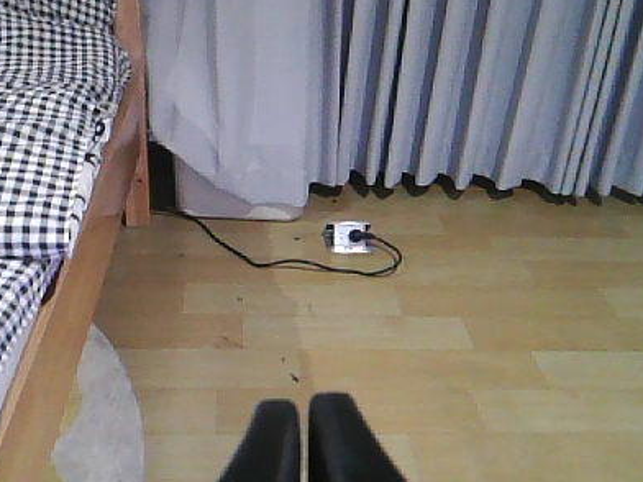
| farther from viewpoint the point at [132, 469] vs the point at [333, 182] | point at [333, 182] |
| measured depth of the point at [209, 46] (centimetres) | 192 |
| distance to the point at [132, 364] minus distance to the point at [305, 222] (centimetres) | -58 |
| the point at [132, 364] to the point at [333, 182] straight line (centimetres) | 89 |
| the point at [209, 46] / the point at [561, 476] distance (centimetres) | 121 |
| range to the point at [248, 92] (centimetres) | 198 |
